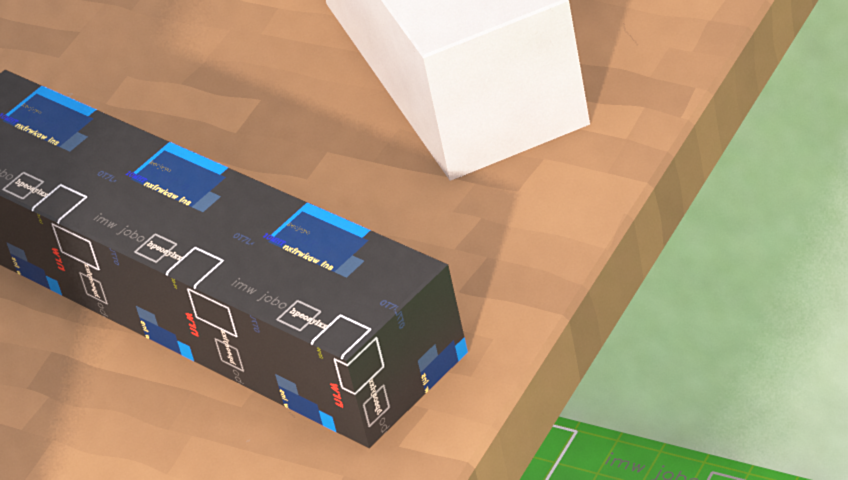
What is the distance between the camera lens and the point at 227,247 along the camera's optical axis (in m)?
0.865

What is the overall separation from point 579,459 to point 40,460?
1286mm

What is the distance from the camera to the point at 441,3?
913 millimetres

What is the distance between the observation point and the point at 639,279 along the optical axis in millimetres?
917

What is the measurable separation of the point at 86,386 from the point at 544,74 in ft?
0.575

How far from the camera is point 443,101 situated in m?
0.908

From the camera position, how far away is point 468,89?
90.9cm

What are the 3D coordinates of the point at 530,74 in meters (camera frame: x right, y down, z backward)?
(0.034, -0.053, -0.915)

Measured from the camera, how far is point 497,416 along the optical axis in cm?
84.6

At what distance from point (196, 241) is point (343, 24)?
15.3cm

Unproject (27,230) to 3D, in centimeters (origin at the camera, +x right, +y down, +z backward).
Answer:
(-12.5, -0.3, -90.6)

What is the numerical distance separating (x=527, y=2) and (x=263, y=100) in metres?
0.116

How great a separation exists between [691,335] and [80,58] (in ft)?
3.514

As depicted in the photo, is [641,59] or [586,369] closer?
[586,369]

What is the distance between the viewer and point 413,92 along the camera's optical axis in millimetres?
929

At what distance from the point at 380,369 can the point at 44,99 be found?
0.560 feet

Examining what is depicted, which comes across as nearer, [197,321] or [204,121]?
[197,321]

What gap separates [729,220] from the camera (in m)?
1.932

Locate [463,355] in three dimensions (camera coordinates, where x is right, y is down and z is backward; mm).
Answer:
(12, 35, -866)

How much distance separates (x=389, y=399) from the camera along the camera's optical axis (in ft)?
2.768
